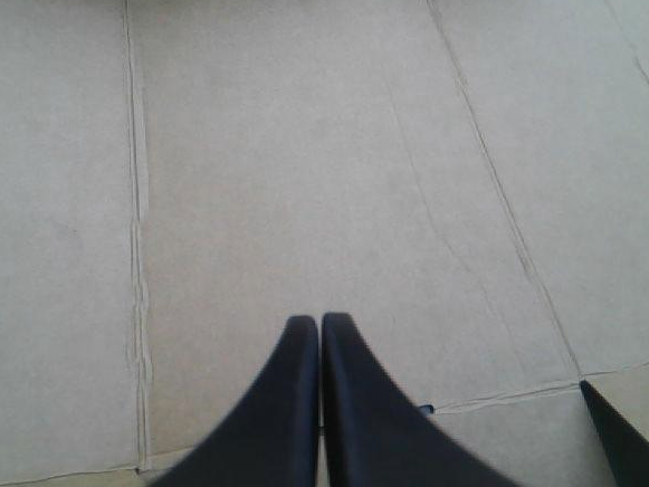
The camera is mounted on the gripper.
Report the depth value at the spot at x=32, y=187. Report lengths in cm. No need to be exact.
approx. 28 centimetres
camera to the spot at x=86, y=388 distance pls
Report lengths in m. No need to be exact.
approx. 0.24 metres
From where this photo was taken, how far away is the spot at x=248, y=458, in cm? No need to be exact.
approx. 7 centimetres
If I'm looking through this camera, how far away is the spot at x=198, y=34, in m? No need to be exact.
approx. 0.31 metres
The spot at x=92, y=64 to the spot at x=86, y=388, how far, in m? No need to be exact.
approx. 0.18 metres
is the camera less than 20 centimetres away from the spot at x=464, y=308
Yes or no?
no
